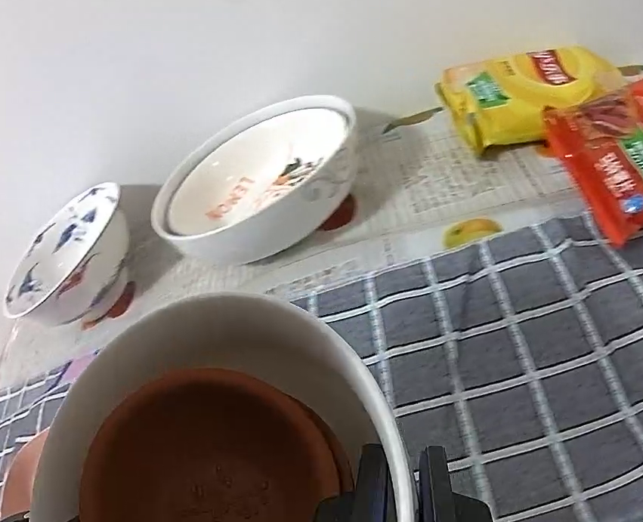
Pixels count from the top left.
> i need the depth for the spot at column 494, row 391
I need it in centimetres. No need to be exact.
23 cm
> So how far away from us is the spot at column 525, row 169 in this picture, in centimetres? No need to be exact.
35 cm
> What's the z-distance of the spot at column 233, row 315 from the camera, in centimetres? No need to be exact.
14 cm
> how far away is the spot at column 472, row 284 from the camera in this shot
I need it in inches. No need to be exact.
11 in
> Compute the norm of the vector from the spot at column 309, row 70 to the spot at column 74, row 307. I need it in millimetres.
326 mm
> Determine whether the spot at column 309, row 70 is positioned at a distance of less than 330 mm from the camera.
no
